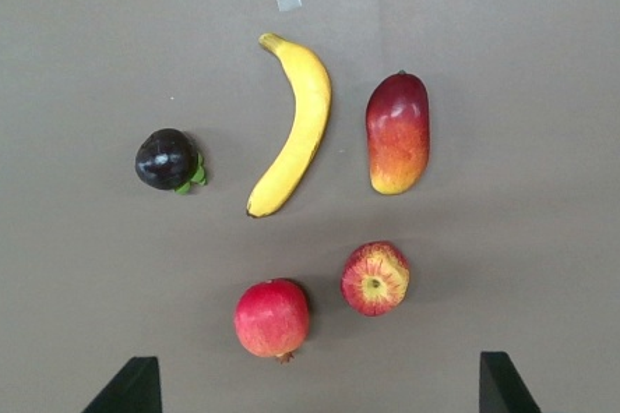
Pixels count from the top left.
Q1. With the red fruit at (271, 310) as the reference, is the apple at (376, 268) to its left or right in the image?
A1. Right

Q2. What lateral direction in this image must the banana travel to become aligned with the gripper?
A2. Right

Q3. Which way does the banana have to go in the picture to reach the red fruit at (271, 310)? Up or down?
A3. Down

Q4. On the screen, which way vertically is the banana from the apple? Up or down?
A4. Up

